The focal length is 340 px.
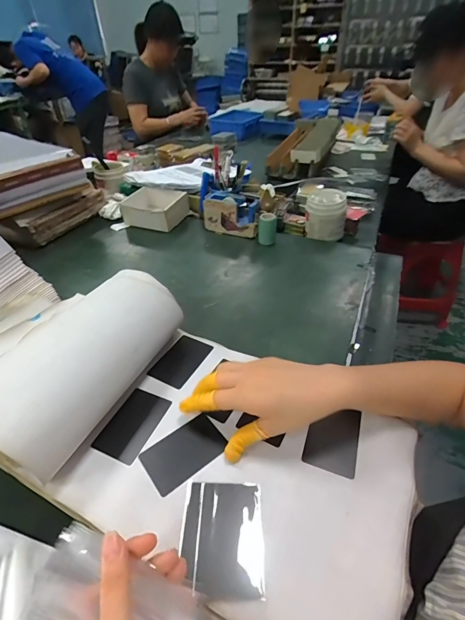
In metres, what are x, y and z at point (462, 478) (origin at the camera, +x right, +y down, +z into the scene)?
(0.764, 0.560, 1.118)

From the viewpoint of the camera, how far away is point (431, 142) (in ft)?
3.792

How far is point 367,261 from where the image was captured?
731mm

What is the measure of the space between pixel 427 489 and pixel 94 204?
1357mm

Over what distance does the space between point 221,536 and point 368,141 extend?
1.572 m

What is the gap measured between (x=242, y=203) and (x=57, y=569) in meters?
0.738

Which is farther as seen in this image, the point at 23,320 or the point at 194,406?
the point at 23,320

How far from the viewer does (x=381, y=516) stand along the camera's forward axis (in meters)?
0.316

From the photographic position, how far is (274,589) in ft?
0.897

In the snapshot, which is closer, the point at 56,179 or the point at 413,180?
the point at 56,179

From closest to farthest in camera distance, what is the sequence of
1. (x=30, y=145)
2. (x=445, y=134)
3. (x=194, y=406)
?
(x=194, y=406) → (x=30, y=145) → (x=445, y=134)

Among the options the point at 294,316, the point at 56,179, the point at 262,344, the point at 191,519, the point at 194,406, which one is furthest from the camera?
the point at 56,179

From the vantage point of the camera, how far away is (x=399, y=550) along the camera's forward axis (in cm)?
29.8

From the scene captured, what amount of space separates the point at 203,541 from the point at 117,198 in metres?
0.944

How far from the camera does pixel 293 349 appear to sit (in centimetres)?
54.3

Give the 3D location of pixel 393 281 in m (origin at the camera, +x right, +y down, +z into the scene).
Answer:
(0.320, -0.057, 0.671)

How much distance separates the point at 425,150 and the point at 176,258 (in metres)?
0.991

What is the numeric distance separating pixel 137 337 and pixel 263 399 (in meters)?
0.183

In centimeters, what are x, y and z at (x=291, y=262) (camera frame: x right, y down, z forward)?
(12.3, -9.9, 70.5)

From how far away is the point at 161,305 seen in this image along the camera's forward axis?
455 millimetres

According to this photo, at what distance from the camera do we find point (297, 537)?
302 mm

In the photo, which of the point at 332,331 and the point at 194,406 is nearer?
the point at 194,406

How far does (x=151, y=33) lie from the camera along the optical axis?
1487 mm
